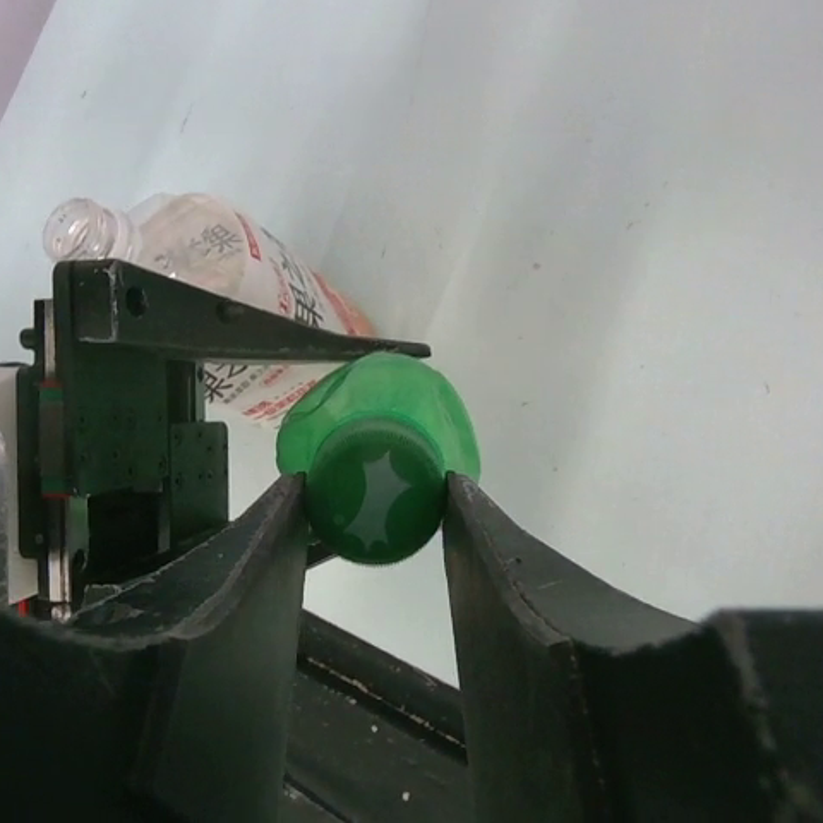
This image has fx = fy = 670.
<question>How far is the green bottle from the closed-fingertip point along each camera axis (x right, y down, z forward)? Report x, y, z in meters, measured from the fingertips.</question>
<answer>(0.001, -0.013, -0.015)</answer>
